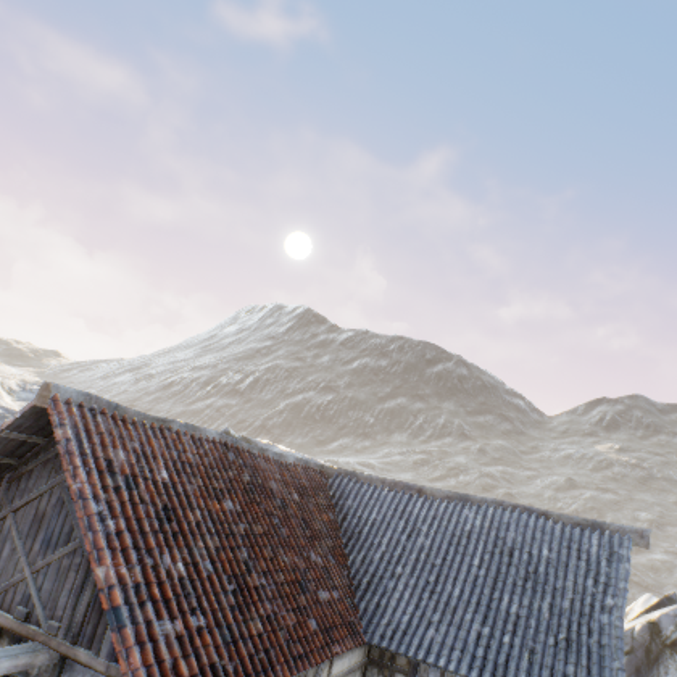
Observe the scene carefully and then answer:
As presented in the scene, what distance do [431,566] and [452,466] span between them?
2713 inches

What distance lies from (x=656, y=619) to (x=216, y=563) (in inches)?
652

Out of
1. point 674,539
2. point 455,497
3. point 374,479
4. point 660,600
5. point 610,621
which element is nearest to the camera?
point 610,621

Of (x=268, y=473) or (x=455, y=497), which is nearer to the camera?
(x=268, y=473)

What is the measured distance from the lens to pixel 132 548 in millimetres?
6238

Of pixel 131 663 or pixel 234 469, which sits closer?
pixel 131 663

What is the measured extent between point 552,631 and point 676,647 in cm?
1081

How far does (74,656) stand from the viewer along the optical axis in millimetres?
6118

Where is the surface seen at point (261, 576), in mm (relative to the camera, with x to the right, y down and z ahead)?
(-1150, 3758, 7867)

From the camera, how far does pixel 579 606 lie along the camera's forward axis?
29.0 feet

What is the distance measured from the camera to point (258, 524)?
28.9 feet

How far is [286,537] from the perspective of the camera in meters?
9.33

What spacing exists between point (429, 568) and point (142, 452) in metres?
6.21

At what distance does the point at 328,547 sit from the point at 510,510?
414 centimetres

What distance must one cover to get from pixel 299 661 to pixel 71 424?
4520 mm

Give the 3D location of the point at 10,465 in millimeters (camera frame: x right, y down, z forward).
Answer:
(-4579, 1881, 7687)

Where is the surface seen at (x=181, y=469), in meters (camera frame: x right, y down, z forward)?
(-2.37, 2.11, 8.10)

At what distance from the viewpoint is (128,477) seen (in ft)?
22.9

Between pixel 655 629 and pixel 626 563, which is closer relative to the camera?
pixel 626 563

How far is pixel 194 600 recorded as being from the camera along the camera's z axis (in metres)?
6.36

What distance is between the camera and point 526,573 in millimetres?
9678

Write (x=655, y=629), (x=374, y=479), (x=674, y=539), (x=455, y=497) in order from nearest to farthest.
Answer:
(x=455, y=497)
(x=374, y=479)
(x=655, y=629)
(x=674, y=539)

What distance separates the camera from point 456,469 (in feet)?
245
